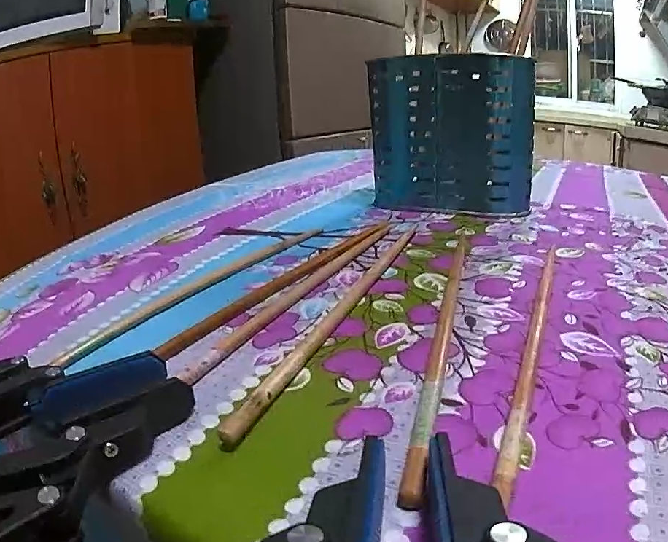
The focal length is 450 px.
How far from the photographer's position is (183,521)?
0.110m

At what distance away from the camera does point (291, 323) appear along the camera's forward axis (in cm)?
21.8

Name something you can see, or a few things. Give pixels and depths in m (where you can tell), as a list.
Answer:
- cabinet (40, 154)
- blue slotted utensil holder (452, 139): 0.351 m

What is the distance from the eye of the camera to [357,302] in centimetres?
22.9

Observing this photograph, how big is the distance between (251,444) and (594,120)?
3205 mm

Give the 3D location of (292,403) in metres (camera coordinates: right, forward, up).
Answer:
(-0.016, 0.159, -0.048)

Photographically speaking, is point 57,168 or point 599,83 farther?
point 599,83

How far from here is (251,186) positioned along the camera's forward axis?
617mm

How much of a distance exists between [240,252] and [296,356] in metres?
0.172

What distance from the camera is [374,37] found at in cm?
122.0

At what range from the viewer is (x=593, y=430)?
121 millimetres

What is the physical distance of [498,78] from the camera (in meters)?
0.313

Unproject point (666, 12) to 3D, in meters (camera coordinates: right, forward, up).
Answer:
(1.682, 1.642, 1.545)

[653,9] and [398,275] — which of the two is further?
[653,9]

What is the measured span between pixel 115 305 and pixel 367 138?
1.104m

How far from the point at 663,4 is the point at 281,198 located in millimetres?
2478

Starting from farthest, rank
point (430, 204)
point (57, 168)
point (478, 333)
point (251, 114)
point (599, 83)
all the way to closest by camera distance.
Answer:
1. point (599, 83)
2. point (251, 114)
3. point (57, 168)
4. point (430, 204)
5. point (478, 333)

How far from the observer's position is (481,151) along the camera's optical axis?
342 mm
